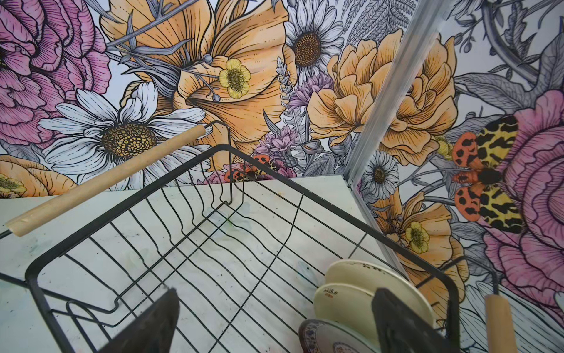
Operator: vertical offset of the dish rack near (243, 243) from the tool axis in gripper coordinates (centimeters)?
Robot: For the arm to point straight at the dish rack near (243, 243), its up/down shift in the tool frame is 20.7 cm down.
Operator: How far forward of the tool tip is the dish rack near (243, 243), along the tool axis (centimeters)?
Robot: In the pointing direction, the distance still to close between the jaws and the dish rack near (243, 243) is 27.1 cm.
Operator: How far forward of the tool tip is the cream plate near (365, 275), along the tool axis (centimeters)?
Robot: In the pointing direction, the distance still to close between the jaws and the cream plate near (365, 275) is 13.1 cm.
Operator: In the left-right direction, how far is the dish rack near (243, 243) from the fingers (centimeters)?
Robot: The TCP must translate sideways to align with the dish rack near (243, 243), by 6.7 cm to the left.
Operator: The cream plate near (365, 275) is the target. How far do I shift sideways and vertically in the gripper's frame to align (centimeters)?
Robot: In the tool frame, pointing the fingers straight at the cream plate near (365, 275) calls for a shift of 12.6 cm to the right and 13.9 cm down.
